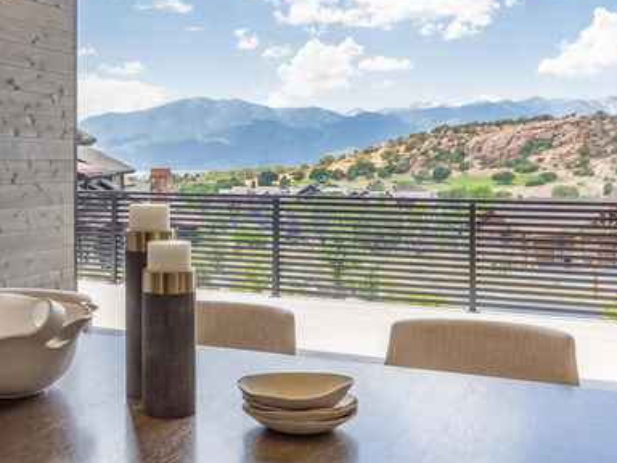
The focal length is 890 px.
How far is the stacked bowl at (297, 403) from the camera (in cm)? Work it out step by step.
Edges: (242, 405), (358, 405)
Actual size ≈ 19.4 cm
Size in the image = 358 - 242 = 116 px
Distance from the camera = focal length * actual size / size in the image = 890 * 19.4 / 116 = 148.8 cm
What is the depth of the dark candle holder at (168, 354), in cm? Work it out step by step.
Edges: (169, 273), (168, 419)
Actual size ≈ 25.7 cm
Size in the image = sqrt((169 - 168)^2 + (419 - 273)^2) = 146 px
Distance from the camera = focal length * actual size / size in the image = 890 * 25.7 / 146 = 156.7 cm
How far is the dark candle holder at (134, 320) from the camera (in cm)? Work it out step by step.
Edges: (157, 229), (130, 400)
Actual size ≈ 33.1 cm
Size in the image = sqrt((157 - 130)^2 + (400 - 229)^2) = 173 px
Distance from the camera = focal length * actual size / size in the image = 890 * 33.1 / 173 = 170.3 cm
